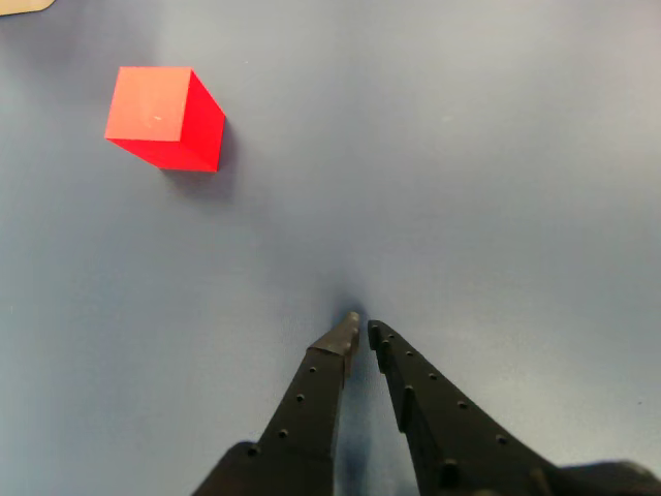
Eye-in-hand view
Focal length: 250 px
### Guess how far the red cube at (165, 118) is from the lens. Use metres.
0.125 m

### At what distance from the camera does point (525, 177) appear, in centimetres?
14.5 cm

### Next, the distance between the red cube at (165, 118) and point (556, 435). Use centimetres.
25.4 cm

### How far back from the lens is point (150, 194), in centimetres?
15.7 cm

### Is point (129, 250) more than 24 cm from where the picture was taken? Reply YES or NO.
NO

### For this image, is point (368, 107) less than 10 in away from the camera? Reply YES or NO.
YES

